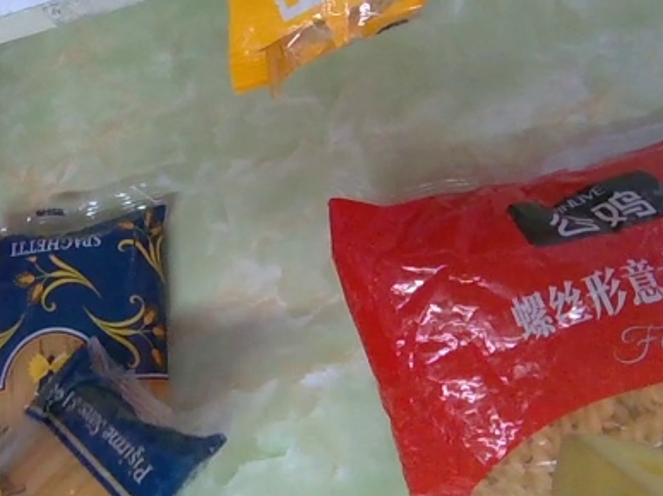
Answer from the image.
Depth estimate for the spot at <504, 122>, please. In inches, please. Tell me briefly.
The spot at <504, 122> appears at a camera distance of 11.1 in.
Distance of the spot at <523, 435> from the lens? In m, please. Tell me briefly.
The distance between the lens and the spot at <523, 435> is 0.210 m.
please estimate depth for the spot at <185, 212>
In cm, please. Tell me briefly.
From where the picture was taken, the spot at <185, 212> is about 29.0 cm away.
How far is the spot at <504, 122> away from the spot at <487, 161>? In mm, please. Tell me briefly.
The distance of the spot at <504, 122> from the spot at <487, 161> is about 19 mm.
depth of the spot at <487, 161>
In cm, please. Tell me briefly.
The spot at <487, 161> has a depth from the camera of 27.8 cm.
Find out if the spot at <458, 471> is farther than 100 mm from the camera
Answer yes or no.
yes
